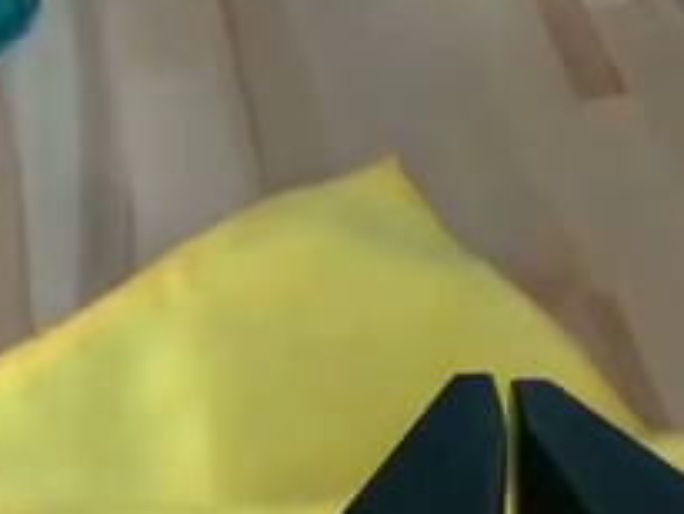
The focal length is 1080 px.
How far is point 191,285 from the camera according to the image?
415mm

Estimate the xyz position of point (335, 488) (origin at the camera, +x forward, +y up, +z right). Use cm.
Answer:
(36.7, -7.7, -0.2)

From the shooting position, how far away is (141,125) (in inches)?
18.88

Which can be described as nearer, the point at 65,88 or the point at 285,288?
the point at 285,288

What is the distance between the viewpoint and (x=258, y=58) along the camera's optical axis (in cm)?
49.9

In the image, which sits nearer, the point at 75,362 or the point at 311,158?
the point at 75,362

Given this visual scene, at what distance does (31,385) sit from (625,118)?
267 mm

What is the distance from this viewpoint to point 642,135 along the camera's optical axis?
0.46 metres

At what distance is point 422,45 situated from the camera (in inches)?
19.63

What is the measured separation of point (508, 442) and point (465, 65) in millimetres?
414

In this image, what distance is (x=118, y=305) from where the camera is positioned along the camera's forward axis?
1.362ft

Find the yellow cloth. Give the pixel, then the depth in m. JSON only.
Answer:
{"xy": [151, 428], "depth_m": 0.387}

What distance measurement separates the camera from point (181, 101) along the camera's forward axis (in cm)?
48.6

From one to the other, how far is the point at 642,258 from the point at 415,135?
0.364ft

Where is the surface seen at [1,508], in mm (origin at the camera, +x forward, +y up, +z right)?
(368, -83, -111)

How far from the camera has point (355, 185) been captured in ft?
1.47

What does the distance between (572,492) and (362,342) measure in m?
0.32
